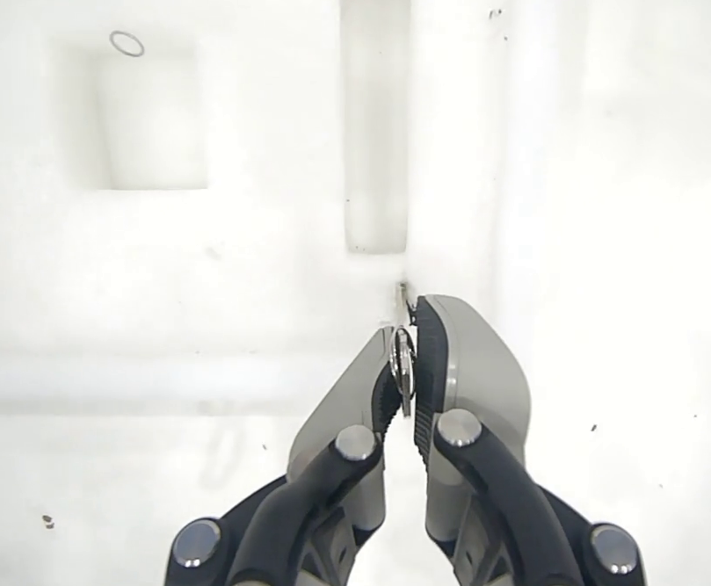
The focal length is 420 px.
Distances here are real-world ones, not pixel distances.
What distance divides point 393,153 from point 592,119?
91 millimetres

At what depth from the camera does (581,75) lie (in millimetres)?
168

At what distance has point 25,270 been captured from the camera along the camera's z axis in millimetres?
191

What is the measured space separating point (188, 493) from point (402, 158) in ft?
0.672

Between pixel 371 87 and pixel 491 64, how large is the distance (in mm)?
51

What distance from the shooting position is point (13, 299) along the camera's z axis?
0.192 m

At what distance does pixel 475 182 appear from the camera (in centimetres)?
17.7

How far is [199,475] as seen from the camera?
0.229 metres

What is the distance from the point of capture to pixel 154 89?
6.68 inches

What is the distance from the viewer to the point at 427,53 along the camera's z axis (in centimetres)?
16.1

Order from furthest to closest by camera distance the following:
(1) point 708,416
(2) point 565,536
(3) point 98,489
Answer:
(3) point 98,489, (1) point 708,416, (2) point 565,536

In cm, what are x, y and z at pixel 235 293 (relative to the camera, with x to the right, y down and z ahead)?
(-5.0, 0.0, 18.4)

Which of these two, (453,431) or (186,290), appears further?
(186,290)

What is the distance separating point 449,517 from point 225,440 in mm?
167

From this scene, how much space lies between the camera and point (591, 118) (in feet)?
0.564

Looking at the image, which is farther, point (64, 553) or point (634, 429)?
point (64, 553)

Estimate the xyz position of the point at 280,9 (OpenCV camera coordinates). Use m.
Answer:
(-0.026, -0.101, 0.158)
